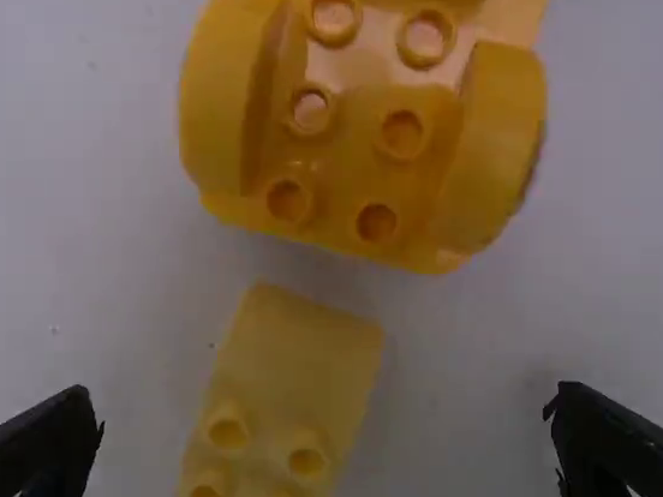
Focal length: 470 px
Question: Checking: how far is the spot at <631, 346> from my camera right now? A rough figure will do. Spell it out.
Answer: eleven centimetres

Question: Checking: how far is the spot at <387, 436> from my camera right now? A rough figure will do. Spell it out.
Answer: twelve centimetres

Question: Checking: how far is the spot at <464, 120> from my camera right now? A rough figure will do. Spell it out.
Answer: seven centimetres

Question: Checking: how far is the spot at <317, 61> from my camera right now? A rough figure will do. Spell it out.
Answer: eight centimetres

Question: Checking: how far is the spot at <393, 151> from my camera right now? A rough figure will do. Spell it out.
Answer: eight centimetres

